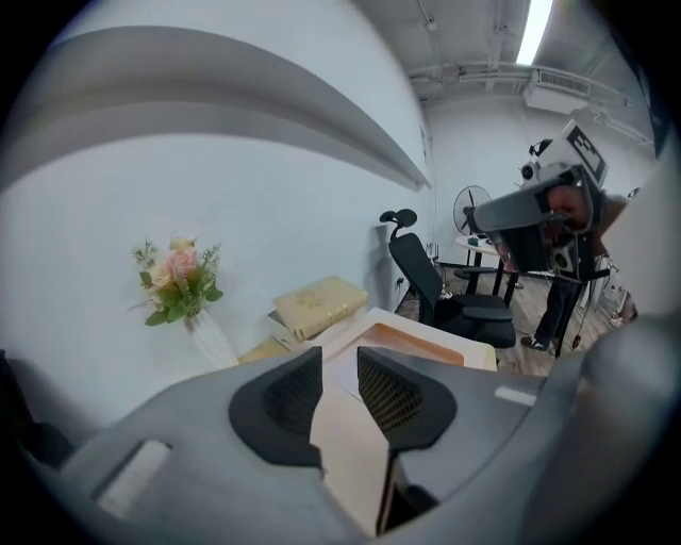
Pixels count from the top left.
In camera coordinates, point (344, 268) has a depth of 77.6 centimeters.
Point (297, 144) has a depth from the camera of 45.7 centimeters.
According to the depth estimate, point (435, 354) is 32.1 centimeters from the camera.
